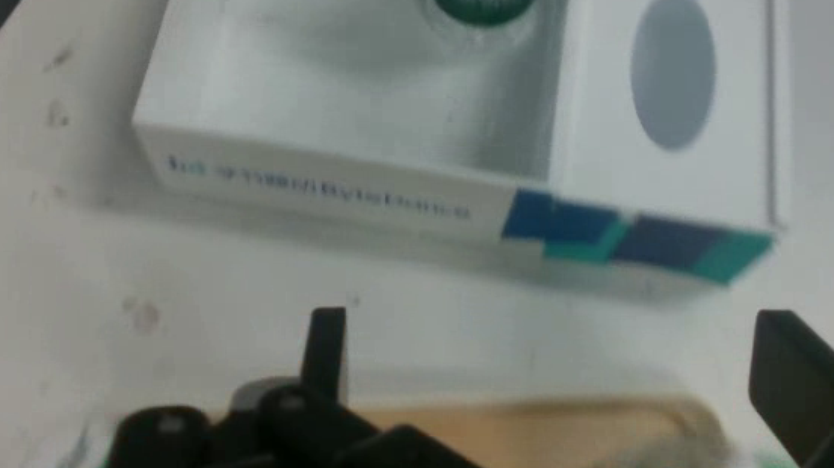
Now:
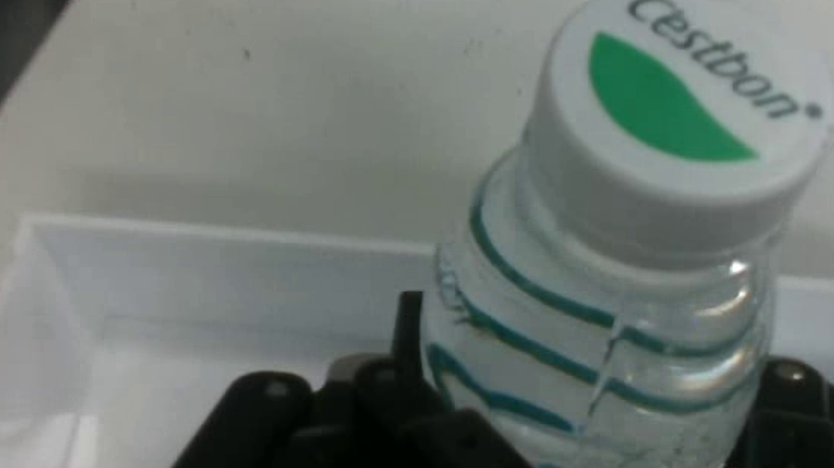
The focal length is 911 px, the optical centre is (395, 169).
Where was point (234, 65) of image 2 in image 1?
out of view
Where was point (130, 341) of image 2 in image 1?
out of view
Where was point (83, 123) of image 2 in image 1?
out of view
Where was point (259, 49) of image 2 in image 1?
out of view
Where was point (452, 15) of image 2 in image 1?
out of view
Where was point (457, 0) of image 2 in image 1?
out of view
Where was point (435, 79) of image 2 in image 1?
out of view
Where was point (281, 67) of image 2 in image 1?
out of view
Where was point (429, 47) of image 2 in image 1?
out of view
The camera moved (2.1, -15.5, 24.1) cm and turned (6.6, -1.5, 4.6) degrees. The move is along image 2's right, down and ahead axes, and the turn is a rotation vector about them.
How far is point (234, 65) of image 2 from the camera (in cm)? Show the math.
Match in image 1: out of view, so can't triangulate
Depth by eye: about 40.2 cm
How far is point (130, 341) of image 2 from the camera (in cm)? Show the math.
Match in image 1: out of view, so can't triangulate
Depth by eye: about 32.7 cm
